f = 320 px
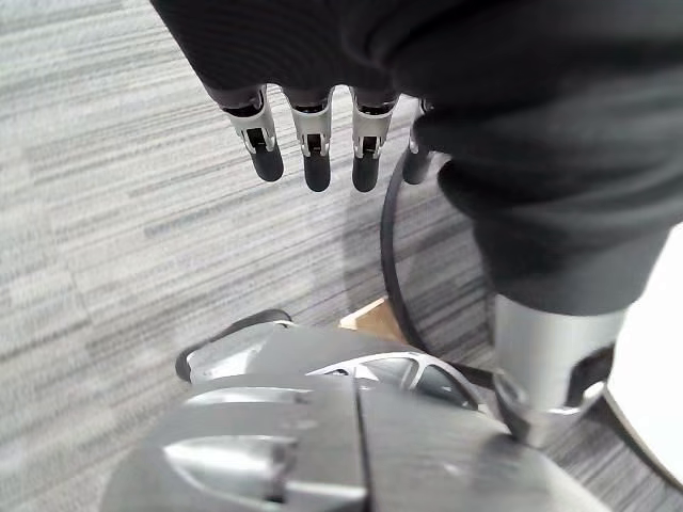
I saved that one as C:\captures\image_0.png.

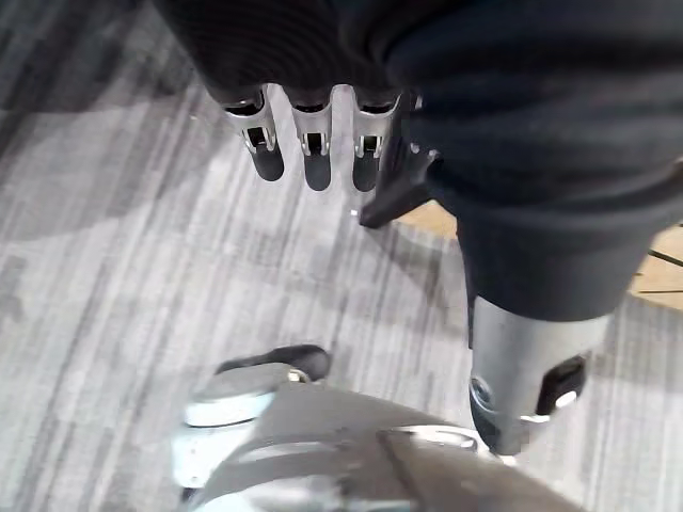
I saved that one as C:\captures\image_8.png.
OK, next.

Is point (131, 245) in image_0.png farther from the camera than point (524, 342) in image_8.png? Yes
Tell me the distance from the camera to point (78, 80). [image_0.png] 52.8 cm
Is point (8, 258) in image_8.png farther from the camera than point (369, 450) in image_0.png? Yes
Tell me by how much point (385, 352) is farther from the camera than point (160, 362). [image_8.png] 8.0 cm
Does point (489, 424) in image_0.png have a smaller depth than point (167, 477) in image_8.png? Yes
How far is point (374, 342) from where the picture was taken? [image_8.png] 60.4 cm
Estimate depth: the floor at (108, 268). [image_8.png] 53.7 cm
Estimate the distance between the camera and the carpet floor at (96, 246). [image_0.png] 49.3 cm
